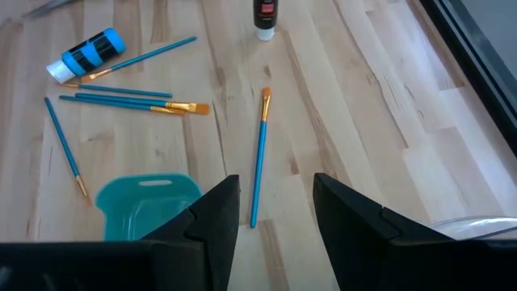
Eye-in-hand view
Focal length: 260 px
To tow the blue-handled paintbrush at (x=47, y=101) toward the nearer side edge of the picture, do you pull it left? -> Yes.
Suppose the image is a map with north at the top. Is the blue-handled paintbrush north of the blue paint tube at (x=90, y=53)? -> No.
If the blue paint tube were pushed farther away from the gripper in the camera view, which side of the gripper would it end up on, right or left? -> Left.
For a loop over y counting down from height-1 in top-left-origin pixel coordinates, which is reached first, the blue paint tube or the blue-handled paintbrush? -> The blue-handled paintbrush.
